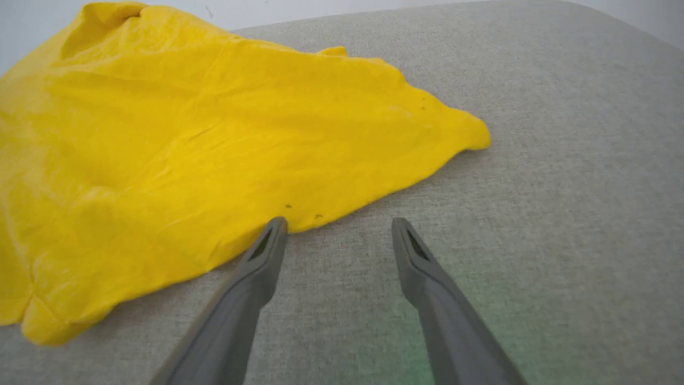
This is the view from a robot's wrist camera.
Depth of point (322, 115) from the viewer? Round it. 5 in
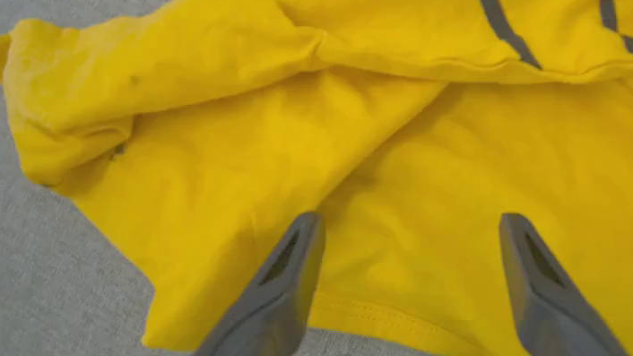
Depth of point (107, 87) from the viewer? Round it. 7 in
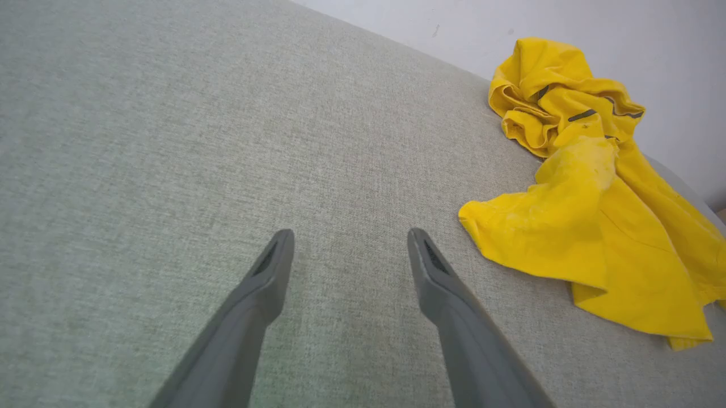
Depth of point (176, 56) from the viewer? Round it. 7 in
